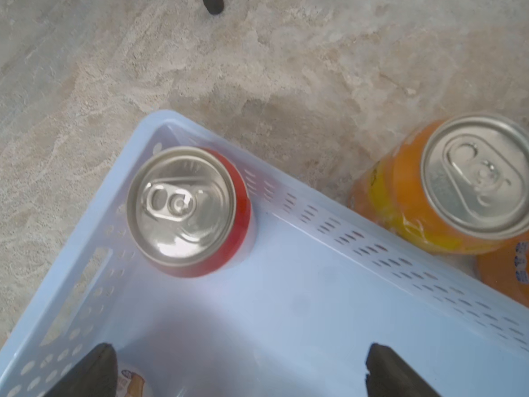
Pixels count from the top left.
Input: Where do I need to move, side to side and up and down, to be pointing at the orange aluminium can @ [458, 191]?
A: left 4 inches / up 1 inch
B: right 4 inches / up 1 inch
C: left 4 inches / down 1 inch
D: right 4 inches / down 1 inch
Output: B
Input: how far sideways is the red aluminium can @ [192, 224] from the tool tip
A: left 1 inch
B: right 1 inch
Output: A
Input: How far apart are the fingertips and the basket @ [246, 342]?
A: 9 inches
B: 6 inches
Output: B
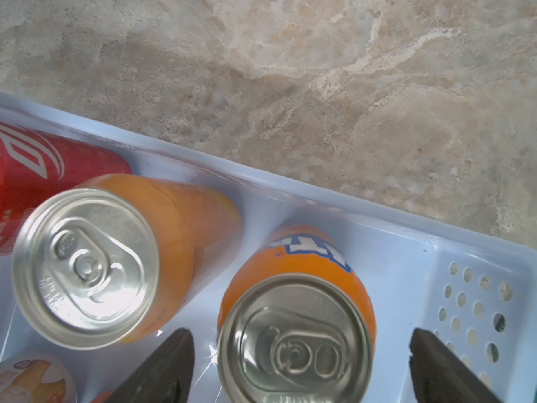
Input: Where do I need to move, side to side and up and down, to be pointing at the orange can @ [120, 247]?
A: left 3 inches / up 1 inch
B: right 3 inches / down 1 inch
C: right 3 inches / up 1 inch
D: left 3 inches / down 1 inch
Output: A
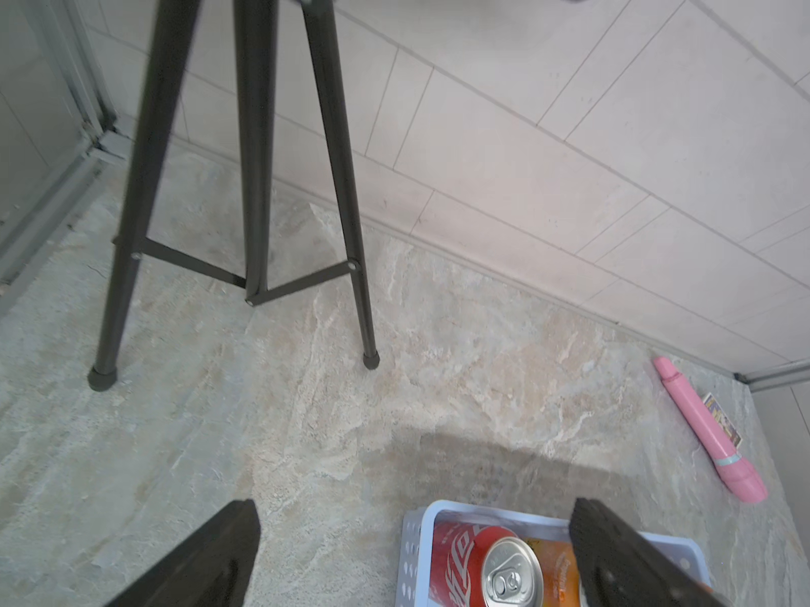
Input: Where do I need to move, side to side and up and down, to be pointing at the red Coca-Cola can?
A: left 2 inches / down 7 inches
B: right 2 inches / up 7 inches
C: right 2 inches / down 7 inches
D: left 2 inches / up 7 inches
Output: C
